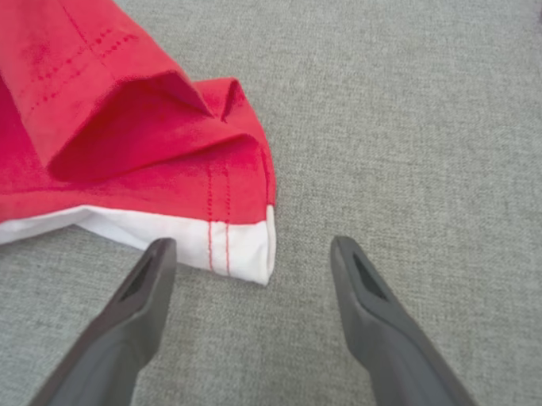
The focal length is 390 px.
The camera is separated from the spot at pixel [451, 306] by 4.3 inches.
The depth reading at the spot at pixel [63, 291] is 4.5 inches.
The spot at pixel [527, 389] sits 3.8 inches from the camera.
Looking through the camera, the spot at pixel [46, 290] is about 4.5 inches away.
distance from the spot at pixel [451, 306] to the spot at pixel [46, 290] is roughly 4.6 inches
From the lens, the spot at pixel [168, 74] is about 3.9 inches away.
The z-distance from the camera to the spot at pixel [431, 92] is 6.0 inches.
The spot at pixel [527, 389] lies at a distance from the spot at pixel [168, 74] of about 4.8 inches.
